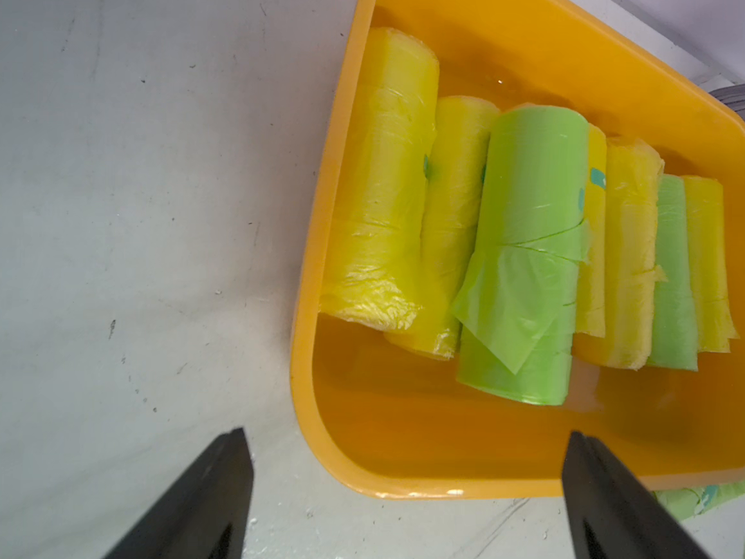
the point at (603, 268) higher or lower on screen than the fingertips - higher
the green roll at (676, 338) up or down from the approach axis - down
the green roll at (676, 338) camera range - 29.8cm
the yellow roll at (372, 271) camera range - 19.1cm
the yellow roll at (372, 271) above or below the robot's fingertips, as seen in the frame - above
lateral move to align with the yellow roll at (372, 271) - 2.4cm to the left
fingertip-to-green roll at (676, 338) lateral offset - 17.3cm to the right
